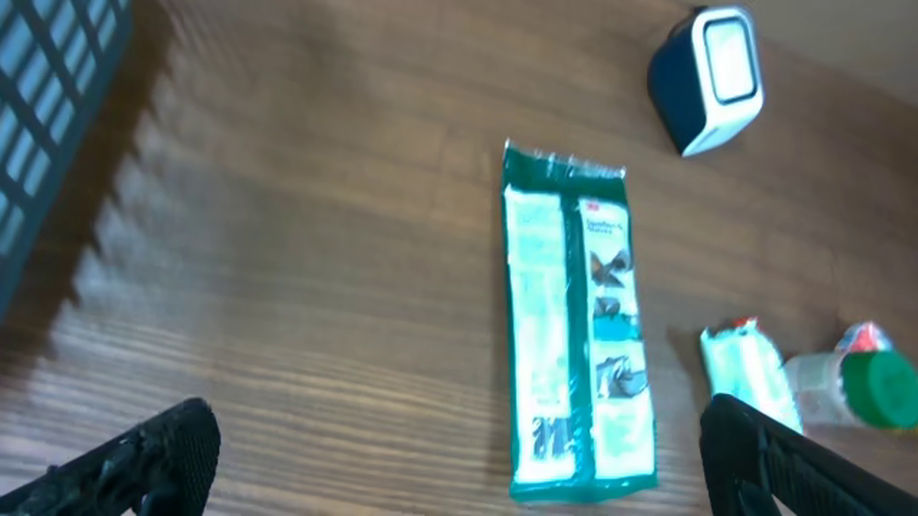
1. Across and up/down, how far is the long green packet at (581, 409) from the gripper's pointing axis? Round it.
right by 0.10 m; down by 0.20 m
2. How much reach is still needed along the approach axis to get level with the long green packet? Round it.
approximately 0.21 m
